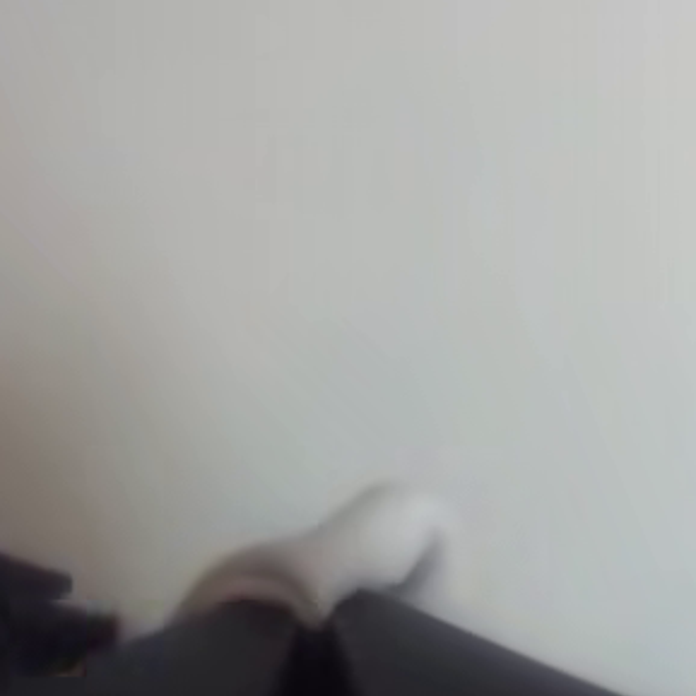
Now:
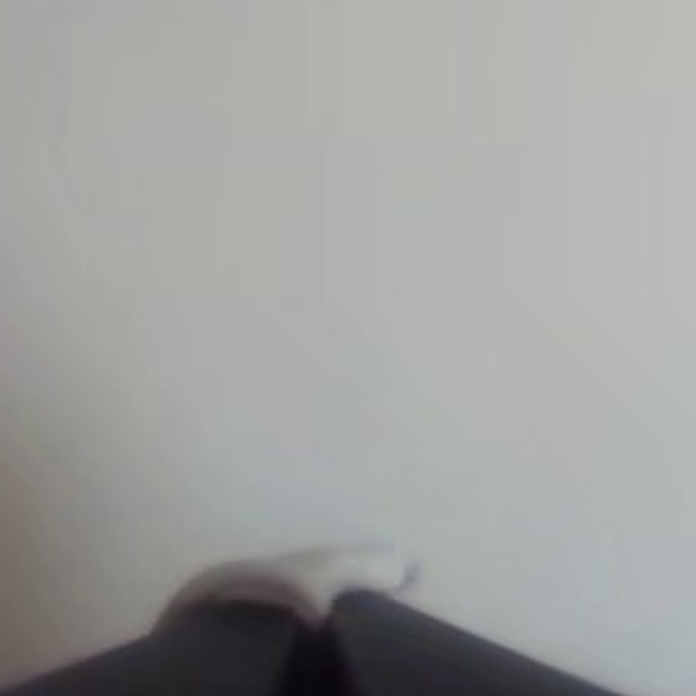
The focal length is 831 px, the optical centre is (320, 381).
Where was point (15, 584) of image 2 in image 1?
[105, 409]
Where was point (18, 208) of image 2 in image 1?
[108, 66]
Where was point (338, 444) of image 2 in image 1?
[397, 258]
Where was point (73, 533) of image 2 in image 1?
[159, 356]
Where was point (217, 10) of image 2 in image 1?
out of view
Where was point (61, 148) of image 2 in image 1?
[147, 11]
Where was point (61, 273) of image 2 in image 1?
[149, 121]
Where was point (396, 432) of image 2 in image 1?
[448, 246]
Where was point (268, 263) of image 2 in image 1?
[335, 101]
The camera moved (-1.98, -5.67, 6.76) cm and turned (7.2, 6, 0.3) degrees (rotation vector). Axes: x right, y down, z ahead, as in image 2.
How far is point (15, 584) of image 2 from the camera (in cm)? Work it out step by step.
Same point in image 1: (105, 409)
Lens distortion: too large to triangulate
Depth by eye ≈ 70.8 cm
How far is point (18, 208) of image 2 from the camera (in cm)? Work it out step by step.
Same point in image 1: (108, 66)
Lens distortion: too large to triangulate
Depth by eye ≈ 66.6 cm
